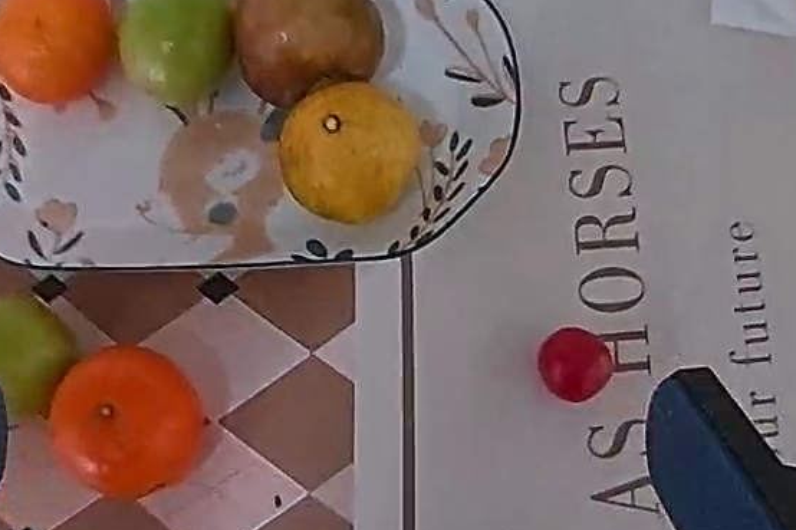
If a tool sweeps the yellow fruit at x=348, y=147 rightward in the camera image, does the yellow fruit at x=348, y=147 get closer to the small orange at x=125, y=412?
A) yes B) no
B) no
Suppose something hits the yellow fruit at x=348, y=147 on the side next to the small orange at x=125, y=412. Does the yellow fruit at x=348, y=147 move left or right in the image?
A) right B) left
A) right
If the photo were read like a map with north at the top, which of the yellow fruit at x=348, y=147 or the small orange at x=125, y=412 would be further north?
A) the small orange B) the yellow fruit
B) the yellow fruit
